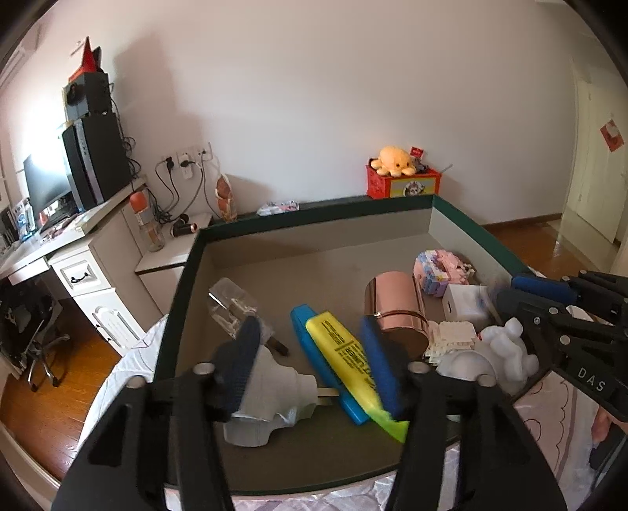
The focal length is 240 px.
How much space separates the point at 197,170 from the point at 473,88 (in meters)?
1.63

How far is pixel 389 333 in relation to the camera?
135mm

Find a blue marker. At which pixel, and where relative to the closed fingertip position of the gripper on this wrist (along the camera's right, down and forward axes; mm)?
(308, 342), offset (0, 24, 33)

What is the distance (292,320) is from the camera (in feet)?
0.62

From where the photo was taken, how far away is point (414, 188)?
1.01 meters

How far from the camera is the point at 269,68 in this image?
804mm

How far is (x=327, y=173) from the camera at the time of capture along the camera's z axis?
1128 mm

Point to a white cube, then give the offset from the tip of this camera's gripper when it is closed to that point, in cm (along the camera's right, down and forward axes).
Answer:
(463,302), offset (12.5, 0.0, 3.3)

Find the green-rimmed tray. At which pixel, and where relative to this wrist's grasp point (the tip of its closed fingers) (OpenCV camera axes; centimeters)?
(314, 212), offset (0.6, -8.3, 12.0)

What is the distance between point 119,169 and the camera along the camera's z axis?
2.504 ft

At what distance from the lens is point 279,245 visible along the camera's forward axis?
26.1 cm

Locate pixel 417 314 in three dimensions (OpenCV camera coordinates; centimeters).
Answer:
(7.0, 3.6, 14.2)

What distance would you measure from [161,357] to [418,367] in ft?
0.44

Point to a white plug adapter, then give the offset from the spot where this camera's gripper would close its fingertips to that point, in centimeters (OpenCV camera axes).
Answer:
(271,389), offset (-1.9, 3.1, -2.1)

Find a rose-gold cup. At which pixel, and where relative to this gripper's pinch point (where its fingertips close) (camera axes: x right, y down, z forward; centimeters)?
[396,310], offset (5.6, -0.2, 1.2)

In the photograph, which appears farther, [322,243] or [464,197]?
[464,197]

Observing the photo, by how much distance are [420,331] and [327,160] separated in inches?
42.92

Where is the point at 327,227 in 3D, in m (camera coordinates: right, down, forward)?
(0.021, -0.034, 0.261)

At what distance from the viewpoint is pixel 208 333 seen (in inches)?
7.13

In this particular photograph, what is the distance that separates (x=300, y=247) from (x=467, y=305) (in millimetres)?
180

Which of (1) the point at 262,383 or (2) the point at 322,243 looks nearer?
(1) the point at 262,383

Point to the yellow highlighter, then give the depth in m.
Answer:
[345,353], 0.140 m
